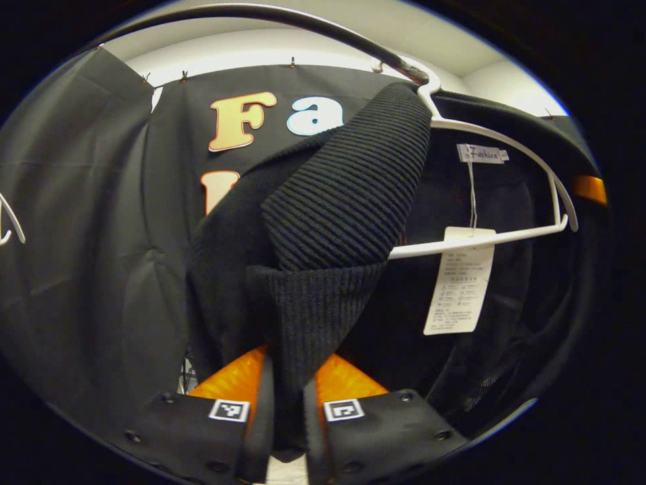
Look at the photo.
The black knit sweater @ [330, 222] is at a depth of 9 centimetres.
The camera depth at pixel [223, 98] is 65 centimetres.
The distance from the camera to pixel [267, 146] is 69 centimetres.
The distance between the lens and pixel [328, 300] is 9 centimetres.
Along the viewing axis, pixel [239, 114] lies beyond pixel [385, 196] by 57 centimetres.
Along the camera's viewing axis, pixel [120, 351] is 42 centimetres out.
